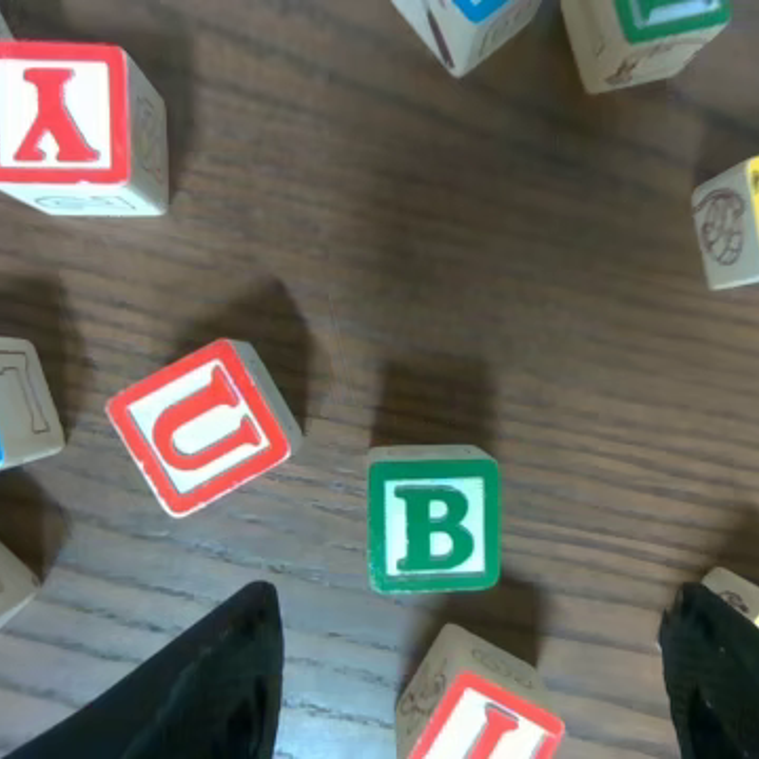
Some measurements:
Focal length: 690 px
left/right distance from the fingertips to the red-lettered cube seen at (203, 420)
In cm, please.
left by 5.7 centimetres
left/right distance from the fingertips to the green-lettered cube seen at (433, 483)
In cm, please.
left by 0.7 centimetres
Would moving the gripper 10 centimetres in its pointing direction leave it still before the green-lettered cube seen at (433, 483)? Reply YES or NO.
NO
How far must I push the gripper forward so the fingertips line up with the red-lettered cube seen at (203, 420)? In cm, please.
5.9 centimetres
